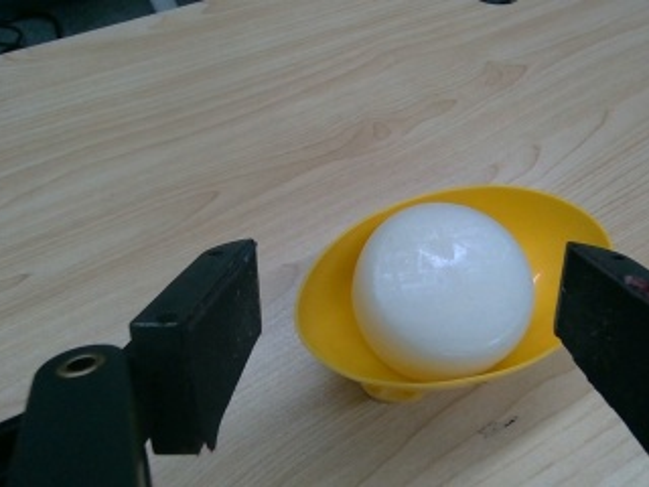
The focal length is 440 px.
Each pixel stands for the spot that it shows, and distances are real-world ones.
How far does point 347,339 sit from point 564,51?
0.283m

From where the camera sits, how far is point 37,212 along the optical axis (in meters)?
0.246

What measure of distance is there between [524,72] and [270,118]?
179 mm

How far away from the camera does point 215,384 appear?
0.077 m

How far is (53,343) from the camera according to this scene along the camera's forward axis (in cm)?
20.9

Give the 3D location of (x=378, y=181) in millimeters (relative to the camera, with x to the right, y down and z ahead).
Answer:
(31, -35, 251)

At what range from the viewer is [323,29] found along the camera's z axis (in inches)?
12.65

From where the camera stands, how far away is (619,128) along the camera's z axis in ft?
0.882

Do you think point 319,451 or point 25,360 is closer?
point 319,451

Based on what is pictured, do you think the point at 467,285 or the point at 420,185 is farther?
the point at 420,185

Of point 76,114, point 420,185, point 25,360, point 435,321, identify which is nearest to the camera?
point 435,321

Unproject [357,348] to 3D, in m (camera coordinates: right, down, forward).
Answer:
(0.013, 0.039, 0.165)

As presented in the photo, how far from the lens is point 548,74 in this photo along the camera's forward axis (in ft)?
0.969

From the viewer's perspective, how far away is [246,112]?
28.0cm

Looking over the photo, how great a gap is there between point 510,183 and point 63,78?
0.946 ft

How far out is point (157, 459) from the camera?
18.3 centimetres
